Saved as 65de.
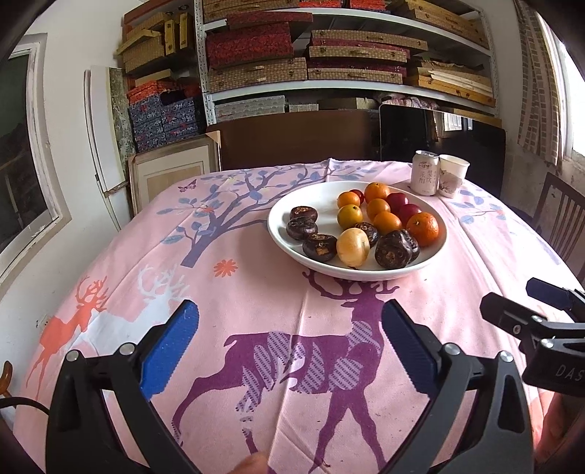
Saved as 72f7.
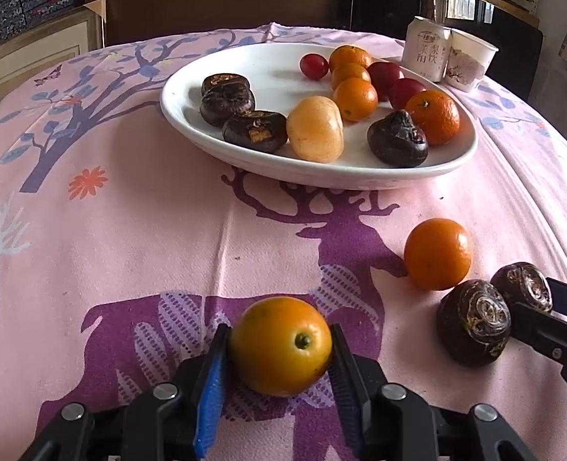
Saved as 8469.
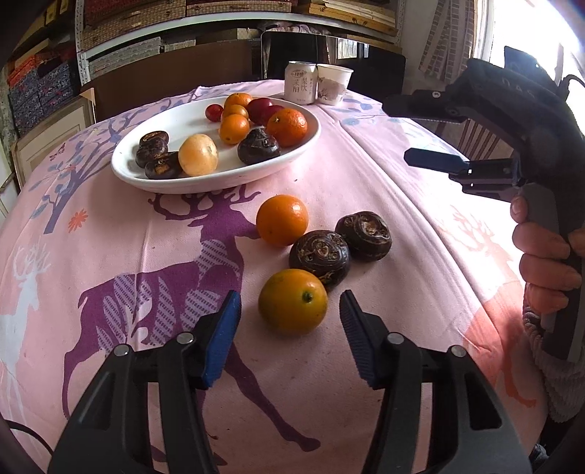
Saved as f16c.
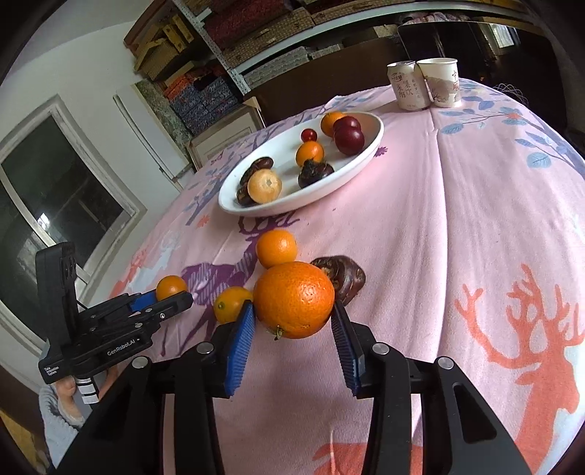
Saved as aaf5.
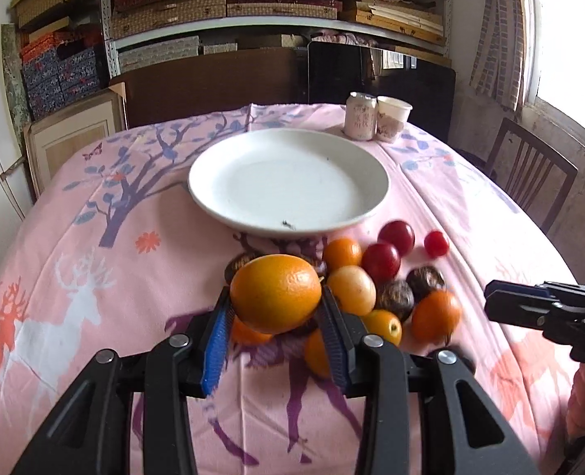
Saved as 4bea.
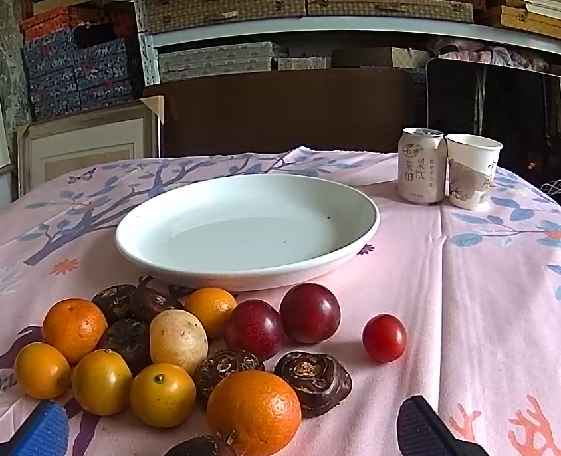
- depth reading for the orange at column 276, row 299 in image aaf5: 3.8 inches
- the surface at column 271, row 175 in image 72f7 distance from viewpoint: 6.5 inches
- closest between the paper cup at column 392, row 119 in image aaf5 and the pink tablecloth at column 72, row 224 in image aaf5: The pink tablecloth
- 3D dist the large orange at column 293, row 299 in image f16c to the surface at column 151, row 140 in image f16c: 64.1 inches
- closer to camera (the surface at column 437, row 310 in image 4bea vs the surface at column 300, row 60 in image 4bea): The surface at column 437, row 310 in image 4bea
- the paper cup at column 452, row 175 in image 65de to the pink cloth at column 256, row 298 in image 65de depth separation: 5.3 inches
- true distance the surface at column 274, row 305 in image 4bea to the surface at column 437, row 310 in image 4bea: 4.9 inches
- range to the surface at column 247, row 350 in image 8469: 4.5 inches
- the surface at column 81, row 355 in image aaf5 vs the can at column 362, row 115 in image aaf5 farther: The can at column 362, row 115 in image aaf5
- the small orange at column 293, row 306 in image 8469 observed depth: 3.7 inches
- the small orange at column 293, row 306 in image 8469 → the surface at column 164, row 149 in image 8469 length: 8.7 inches
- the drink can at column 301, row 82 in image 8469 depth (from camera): 13.7 inches
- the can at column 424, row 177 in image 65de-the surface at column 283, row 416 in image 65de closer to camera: The surface at column 283, row 416 in image 65de
